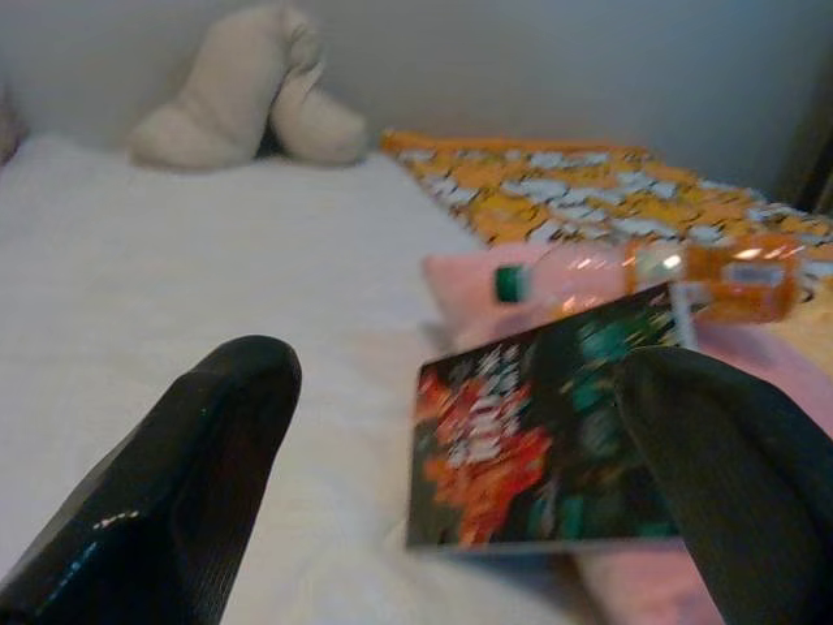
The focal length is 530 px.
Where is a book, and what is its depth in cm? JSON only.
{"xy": [527, 462], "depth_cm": 31.6}
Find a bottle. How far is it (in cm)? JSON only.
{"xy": [742, 280], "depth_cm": 30.7}
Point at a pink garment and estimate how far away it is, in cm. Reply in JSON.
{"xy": [641, 586], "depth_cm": 24.0}
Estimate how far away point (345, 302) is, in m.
0.614
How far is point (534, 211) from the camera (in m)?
0.922
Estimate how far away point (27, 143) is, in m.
1.044
